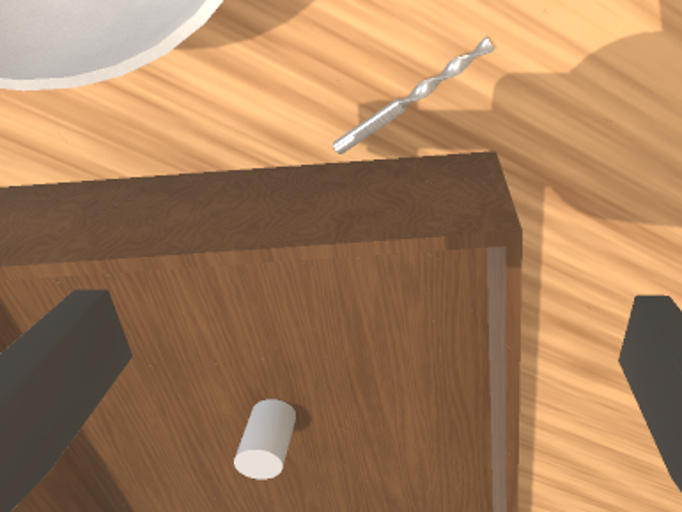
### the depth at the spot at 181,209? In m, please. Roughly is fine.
Roughly 0.20 m from the viewpoint.

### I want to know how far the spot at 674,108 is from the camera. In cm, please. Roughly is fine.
It's roughly 17 cm from the lens.

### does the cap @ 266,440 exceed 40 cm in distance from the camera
No

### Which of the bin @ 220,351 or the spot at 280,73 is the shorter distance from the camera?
The nearer one is the spot at 280,73.

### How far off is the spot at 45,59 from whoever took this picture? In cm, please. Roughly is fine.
Maybe 16 cm.

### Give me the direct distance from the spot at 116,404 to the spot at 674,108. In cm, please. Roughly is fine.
Estimated: 33 cm.

